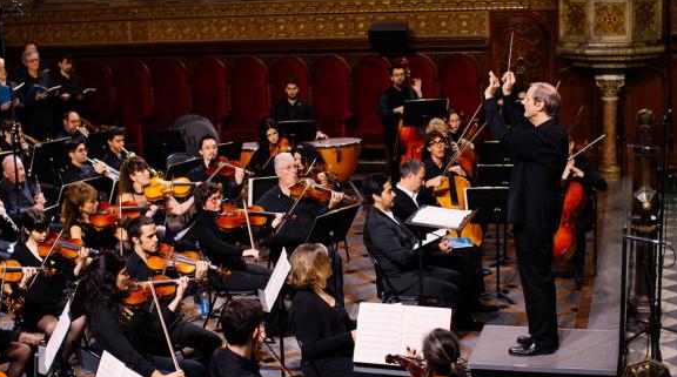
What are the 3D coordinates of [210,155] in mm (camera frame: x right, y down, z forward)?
(-1188, -306, 9619)

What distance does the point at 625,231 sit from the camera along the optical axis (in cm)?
566

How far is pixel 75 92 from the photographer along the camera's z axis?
510 inches

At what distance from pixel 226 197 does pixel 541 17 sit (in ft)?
15.5

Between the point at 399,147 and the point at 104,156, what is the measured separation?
10.1 feet

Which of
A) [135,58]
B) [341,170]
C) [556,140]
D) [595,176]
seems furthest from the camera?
[135,58]

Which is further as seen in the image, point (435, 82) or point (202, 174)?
point (435, 82)

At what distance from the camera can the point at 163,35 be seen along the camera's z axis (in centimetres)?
1386

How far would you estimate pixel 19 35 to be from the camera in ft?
47.9

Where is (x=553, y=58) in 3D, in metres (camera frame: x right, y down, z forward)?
(2.52, -1.53, 12.09)

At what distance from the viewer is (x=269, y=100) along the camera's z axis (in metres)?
13.6

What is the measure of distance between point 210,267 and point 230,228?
95cm

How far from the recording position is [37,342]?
22.1 ft

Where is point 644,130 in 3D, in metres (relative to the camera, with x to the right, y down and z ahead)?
(2.24, -0.42, 7.53)

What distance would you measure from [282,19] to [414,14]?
5.72 feet

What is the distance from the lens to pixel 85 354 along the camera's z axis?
22.0ft

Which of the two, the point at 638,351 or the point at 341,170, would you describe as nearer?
the point at 638,351

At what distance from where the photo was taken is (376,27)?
12.5m

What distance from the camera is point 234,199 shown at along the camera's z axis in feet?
30.8

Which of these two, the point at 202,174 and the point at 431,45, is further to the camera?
the point at 431,45

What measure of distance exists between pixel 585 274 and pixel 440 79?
460 centimetres

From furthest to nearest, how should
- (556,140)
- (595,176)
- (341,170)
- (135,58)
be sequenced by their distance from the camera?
(135,58) > (341,170) > (595,176) > (556,140)

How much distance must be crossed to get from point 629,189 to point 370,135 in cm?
333
